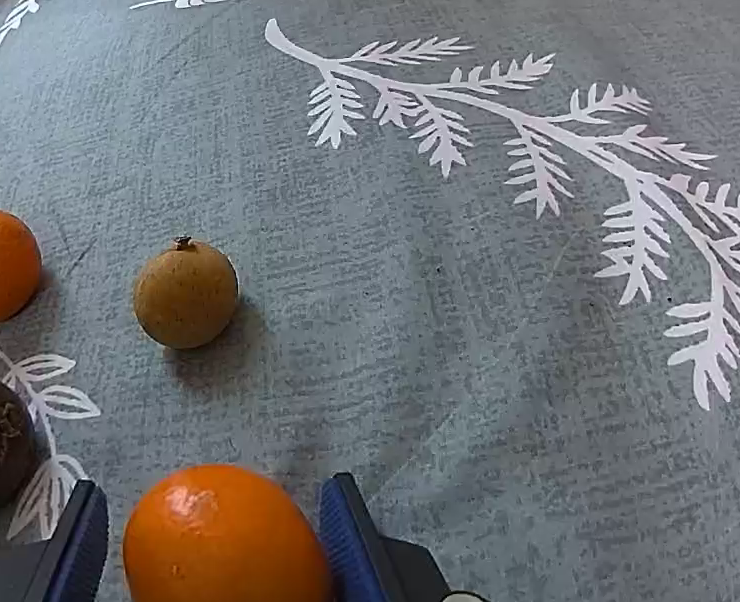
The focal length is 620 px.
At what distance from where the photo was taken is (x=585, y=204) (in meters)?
0.170

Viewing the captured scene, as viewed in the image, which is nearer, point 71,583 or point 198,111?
point 71,583

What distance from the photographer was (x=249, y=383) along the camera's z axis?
0.484 feet

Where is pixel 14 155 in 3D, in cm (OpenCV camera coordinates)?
(-16.1, -7.1, 24.6)

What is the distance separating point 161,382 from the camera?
0.151m

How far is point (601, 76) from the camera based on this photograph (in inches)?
8.24

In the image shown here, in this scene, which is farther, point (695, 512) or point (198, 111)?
point (198, 111)

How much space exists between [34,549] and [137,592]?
0.020m

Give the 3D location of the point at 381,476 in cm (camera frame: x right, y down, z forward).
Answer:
(0.3, 3.7, 12.7)

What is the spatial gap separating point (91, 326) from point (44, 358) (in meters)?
0.017

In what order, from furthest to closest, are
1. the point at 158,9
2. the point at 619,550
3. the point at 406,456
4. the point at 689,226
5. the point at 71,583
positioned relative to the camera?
the point at 158,9, the point at 689,226, the point at 406,456, the point at 619,550, the point at 71,583

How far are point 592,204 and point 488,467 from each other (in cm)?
8.6

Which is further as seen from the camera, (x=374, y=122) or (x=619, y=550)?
(x=374, y=122)

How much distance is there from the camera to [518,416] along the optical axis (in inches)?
5.17

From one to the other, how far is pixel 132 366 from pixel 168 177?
83mm

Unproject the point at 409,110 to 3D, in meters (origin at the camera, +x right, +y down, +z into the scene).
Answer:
(0.016, -0.066, 0.209)

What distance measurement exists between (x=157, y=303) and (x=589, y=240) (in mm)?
115

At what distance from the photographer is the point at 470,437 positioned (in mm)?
130

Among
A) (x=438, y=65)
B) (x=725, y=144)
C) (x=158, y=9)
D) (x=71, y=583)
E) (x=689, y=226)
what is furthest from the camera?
(x=158, y=9)

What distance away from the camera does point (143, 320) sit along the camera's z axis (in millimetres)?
149

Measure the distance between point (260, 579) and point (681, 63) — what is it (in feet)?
0.769

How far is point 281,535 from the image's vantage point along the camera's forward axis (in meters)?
0.096

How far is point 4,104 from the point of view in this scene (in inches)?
11.26
